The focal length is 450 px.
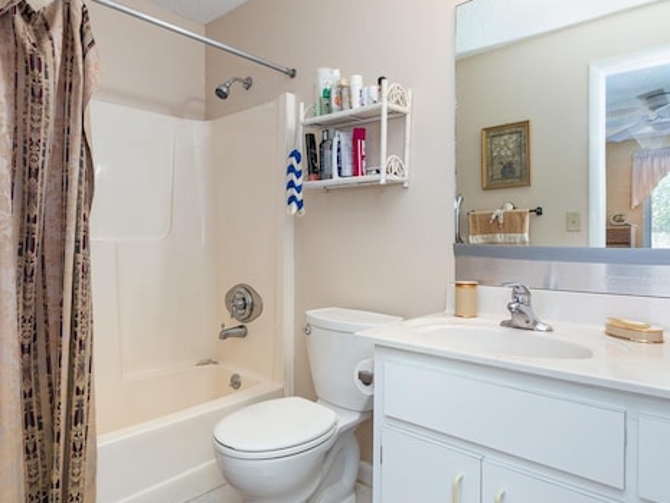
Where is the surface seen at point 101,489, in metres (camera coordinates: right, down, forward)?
(-0.85, 0.86, 1.63)

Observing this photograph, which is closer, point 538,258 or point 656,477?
point 656,477

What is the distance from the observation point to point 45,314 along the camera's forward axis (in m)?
1.46

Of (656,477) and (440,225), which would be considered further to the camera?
(440,225)

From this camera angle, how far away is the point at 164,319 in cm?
245

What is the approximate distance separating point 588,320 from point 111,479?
1748 millimetres

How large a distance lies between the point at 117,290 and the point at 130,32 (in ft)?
4.65

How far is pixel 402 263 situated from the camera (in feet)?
5.94

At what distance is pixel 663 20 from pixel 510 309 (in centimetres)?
92

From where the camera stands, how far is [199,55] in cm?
278

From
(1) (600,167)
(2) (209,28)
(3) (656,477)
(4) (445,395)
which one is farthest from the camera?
(2) (209,28)

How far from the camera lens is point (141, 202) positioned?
238 centimetres

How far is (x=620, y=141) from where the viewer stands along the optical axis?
4.29 ft

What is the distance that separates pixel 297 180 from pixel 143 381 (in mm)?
1326

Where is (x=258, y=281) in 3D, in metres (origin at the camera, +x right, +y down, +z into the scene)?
(-0.40, 0.16, 2.32)

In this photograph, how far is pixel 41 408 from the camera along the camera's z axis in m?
1.45

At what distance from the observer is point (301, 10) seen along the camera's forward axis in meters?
2.19

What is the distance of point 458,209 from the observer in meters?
1.64

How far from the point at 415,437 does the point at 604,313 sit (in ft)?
2.26

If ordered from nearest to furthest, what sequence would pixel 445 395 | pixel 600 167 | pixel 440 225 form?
pixel 445 395 → pixel 600 167 → pixel 440 225

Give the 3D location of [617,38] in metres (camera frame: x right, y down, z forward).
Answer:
(0.84, -0.64, 1.32)

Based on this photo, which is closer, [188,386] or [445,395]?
[445,395]

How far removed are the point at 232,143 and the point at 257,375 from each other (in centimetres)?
125
